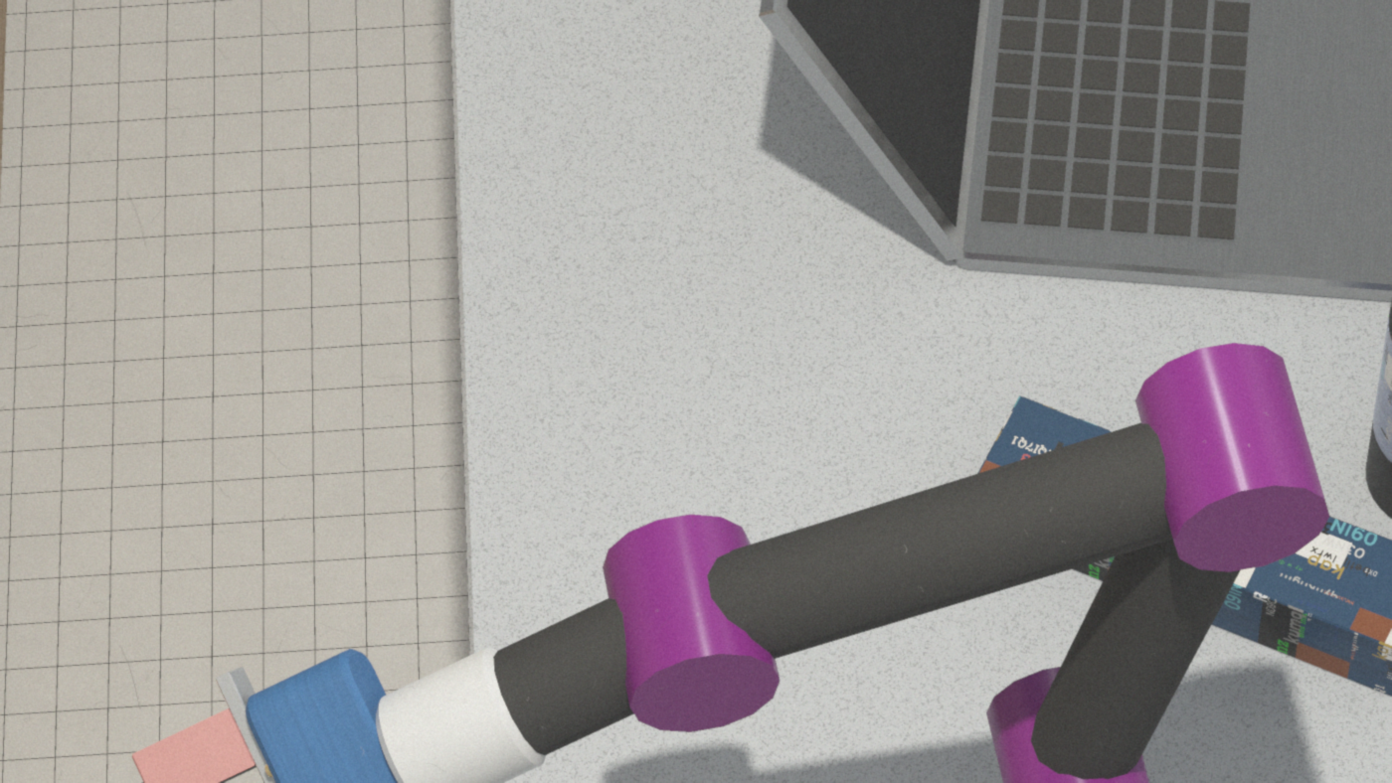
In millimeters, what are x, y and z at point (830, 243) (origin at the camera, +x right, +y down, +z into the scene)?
(60, -65, 2095)

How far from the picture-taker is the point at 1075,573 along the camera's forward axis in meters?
2.00

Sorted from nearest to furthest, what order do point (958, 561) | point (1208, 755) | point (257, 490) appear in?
point (958, 561)
point (1208, 755)
point (257, 490)

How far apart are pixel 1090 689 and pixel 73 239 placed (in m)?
1.33

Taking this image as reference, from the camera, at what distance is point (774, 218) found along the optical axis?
2104 millimetres

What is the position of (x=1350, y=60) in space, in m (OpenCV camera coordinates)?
(0.294, -0.149, 2.124)

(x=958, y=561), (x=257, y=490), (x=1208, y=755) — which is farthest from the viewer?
(x=257, y=490)

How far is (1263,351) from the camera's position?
5.371ft

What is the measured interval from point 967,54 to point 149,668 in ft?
2.79

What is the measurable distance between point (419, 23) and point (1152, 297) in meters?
1.04

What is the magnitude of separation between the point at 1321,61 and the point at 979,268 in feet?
0.61

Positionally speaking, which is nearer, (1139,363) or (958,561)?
(958,561)

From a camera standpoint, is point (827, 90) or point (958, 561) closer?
point (958, 561)

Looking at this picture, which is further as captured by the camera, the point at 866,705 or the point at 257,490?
the point at 257,490

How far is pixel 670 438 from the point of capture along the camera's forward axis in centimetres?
204.3

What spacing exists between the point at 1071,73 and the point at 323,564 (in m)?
0.82

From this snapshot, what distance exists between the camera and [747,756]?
6.421 feet

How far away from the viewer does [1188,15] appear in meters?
2.14

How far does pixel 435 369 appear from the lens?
2.88 metres

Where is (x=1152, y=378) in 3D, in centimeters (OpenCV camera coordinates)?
(15.8, -0.5, 164.0)

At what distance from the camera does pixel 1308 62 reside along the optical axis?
6.969 ft

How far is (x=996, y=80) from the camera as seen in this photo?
212.4 cm

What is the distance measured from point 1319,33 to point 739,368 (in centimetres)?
31.1
